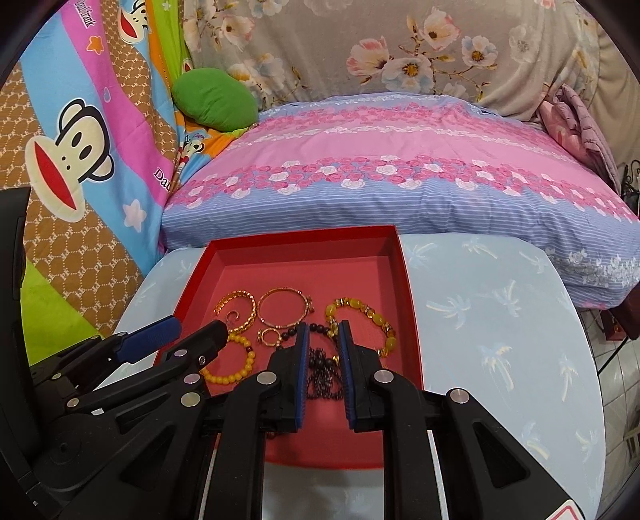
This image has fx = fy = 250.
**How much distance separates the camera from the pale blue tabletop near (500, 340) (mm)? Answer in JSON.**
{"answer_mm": 198}

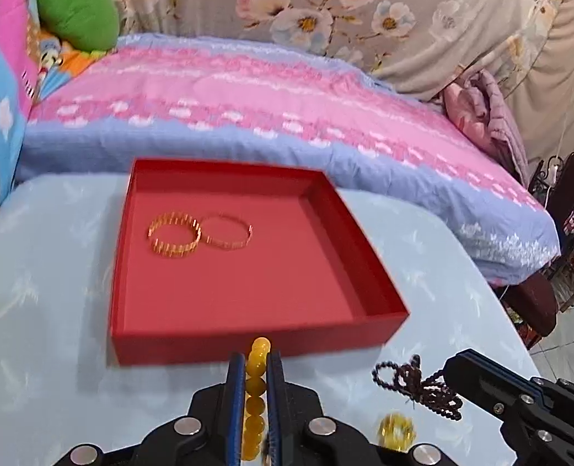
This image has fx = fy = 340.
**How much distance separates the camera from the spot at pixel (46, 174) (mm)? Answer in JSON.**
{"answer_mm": 411}

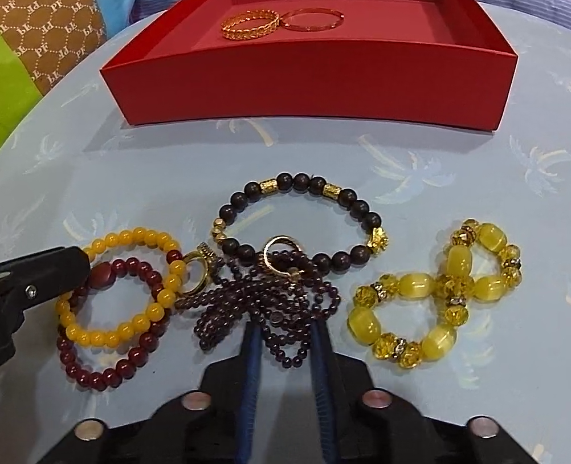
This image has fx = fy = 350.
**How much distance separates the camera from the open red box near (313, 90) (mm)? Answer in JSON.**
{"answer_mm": 178}

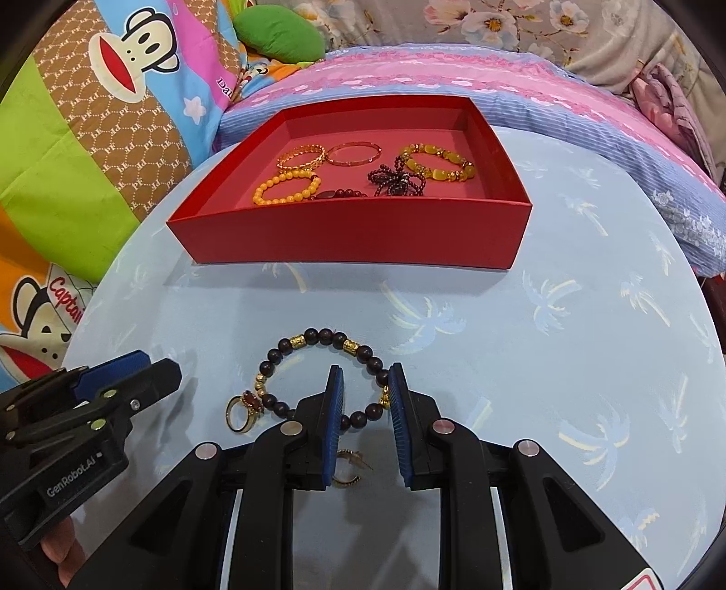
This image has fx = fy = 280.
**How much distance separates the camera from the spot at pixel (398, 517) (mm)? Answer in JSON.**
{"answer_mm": 96}

